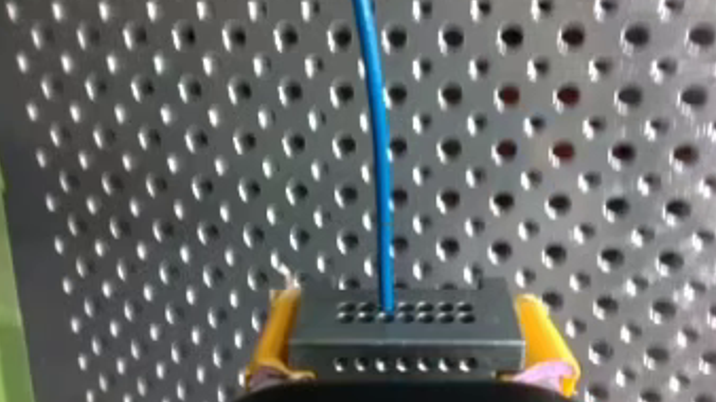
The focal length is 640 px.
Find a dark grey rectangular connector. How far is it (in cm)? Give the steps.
Pixel: (448, 337)
Opposite edges: (295, 329), (517, 329)
Span in the image = 517 - 295 = 222 px
Real span ~ 3.9 cm
Distance = focal length * real span / span in the image = 640 * 3.9 / 222 = 11.2 cm
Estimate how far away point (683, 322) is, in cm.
24.1
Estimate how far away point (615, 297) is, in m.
0.24
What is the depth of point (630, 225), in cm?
23.2
